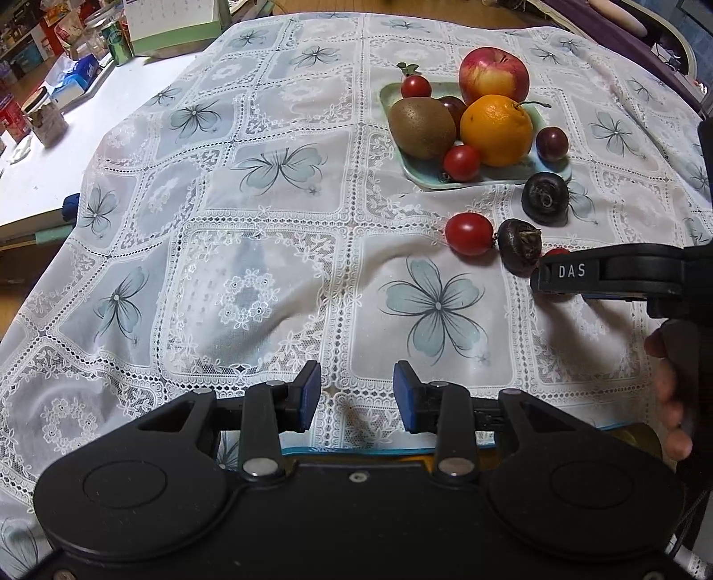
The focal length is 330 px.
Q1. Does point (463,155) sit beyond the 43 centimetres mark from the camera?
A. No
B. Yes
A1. A

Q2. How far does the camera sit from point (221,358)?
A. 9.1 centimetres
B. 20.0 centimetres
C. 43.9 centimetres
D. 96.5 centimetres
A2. B

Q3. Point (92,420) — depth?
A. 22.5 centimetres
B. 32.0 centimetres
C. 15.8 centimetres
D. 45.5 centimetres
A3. C

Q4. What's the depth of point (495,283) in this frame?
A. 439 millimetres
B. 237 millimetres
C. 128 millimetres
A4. B

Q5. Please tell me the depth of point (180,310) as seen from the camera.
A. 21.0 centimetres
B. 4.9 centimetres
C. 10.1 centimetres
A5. A

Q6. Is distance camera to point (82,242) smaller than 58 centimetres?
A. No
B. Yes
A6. B

